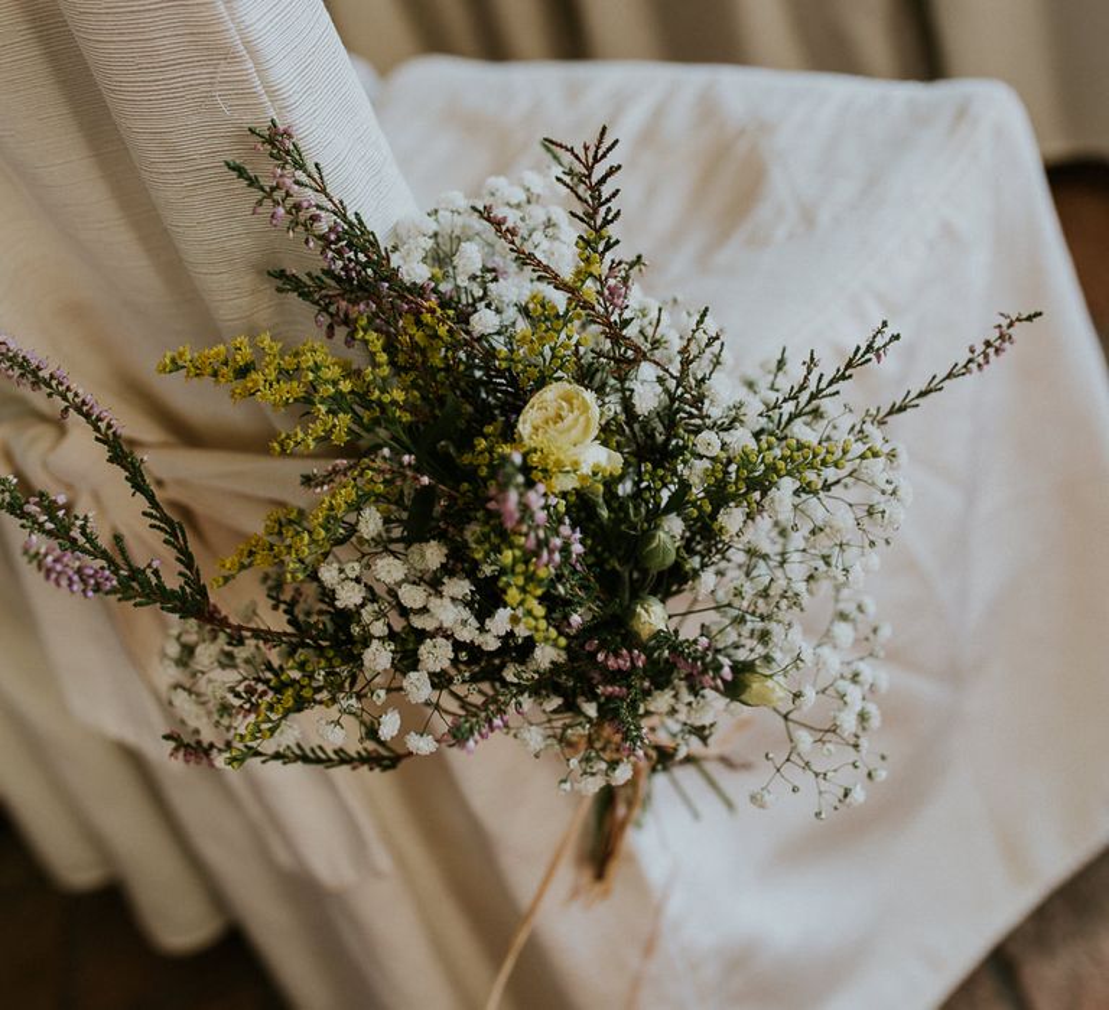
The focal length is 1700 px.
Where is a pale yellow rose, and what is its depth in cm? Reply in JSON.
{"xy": [566, 433], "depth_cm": 57.4}
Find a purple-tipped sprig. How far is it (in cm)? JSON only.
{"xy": [68, 569], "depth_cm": 60.2}
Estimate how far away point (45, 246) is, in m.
0.73
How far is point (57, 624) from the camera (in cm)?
86.4
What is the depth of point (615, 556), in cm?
64.1
